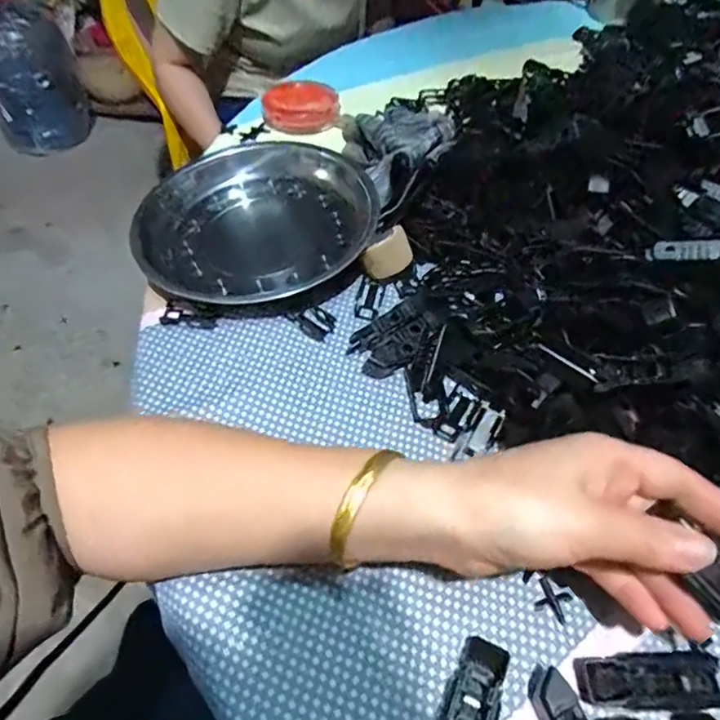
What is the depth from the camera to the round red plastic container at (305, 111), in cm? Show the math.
Edge pixels: (261, 106), (340, 106)
True size across the line of sight ~ 8.0 cm
Size in the image = 340 - 261 = 79 px
Focal length ~ 550 px
Distance from the camera = focal length * true size / size in the image = 550 * 8.0 / 79 = 55.7 cm
